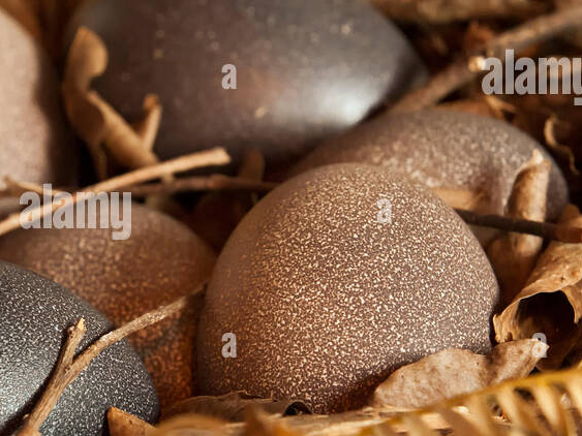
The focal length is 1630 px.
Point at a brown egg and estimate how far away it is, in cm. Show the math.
Location: (244, 51)
Edges: (71, 30), (419, 75)
Size in the image = sqrt((419 - 71)^2 + (75 - 30)^2) = 351 px
Physical size ≈ 12.3 cm
Depth = focal length * physical size / size in the image = 1630 * 12.3 / 351 = 57.1 cm
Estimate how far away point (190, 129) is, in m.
0.570
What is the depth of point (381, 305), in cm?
46.7
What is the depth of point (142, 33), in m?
0.579
